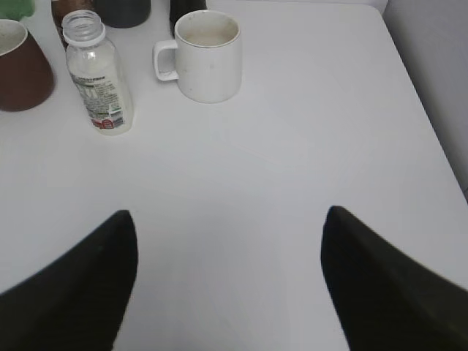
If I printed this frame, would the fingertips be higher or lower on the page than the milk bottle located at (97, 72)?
Lower.
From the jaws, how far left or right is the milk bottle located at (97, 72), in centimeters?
Left 13.1 cm.
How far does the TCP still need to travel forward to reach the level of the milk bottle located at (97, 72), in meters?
0.275 m.
